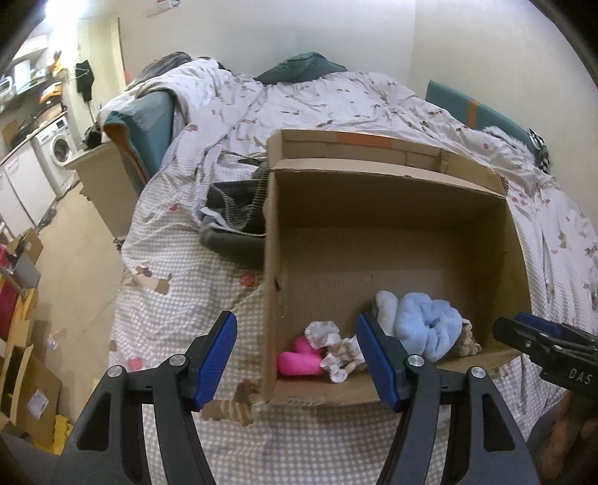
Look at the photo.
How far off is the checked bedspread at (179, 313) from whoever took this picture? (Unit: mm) 251 mm
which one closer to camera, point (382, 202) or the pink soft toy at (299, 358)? the pink soft toy at (299, 358)
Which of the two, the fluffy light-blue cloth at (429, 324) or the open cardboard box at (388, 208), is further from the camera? the open cardboard box
